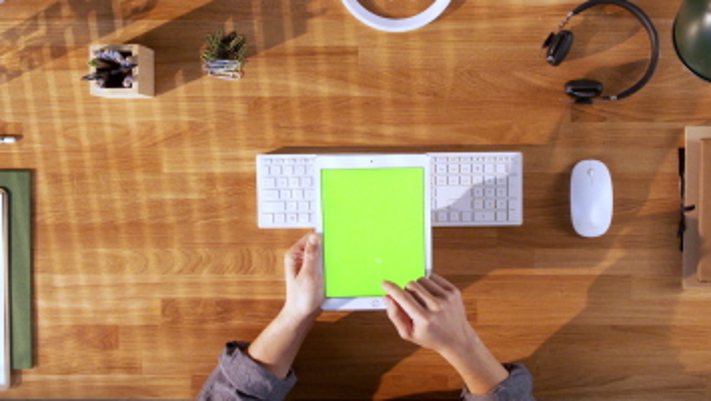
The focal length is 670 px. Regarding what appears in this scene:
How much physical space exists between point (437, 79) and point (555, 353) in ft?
1.98

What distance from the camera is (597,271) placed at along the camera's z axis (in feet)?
4.30

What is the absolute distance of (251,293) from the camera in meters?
1.38

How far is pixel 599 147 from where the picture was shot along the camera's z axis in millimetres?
1290

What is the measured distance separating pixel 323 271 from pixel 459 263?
0.28m

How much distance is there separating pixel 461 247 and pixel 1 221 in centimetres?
92

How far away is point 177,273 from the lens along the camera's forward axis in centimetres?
139

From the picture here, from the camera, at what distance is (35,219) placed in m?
1.40

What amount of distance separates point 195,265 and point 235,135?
0.91ft

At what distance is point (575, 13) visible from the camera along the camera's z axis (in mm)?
1243

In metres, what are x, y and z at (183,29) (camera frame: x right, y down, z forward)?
(-0.34, -0.34, 1.34)

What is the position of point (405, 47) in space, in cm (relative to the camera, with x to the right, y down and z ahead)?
(10, -30, 131)

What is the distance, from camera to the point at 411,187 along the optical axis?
1226 millimetres

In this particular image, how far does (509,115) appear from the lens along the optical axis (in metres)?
1.31

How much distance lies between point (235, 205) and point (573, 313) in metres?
0.72

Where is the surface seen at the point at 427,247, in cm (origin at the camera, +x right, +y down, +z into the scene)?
(13, 9, 122)

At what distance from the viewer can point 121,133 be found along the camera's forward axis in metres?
1.37

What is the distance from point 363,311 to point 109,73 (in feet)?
2.19
